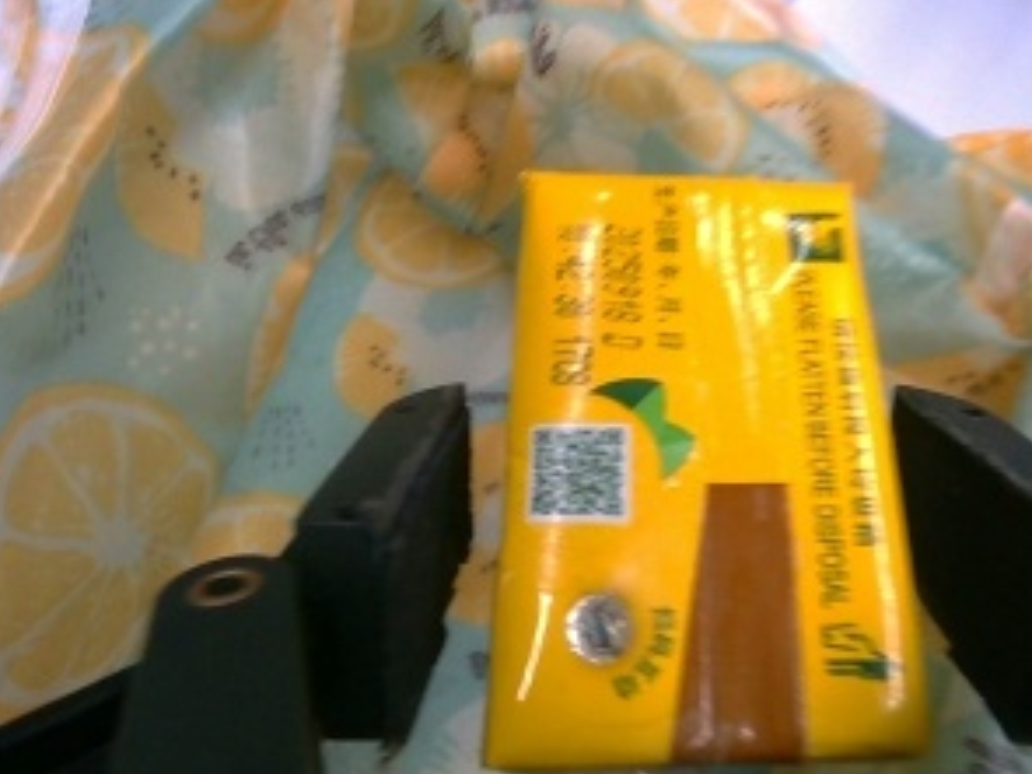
If you counted objects on each side of the photo's vertical midline, which side's count, right or left, would leave out the lemon-print cloth at pixel column 201, row 253?
right
If this image were split down the middle into two tiles, which tile would hold the part of the lemon-print cloth at pixel column 201, row 253, left or right?
left
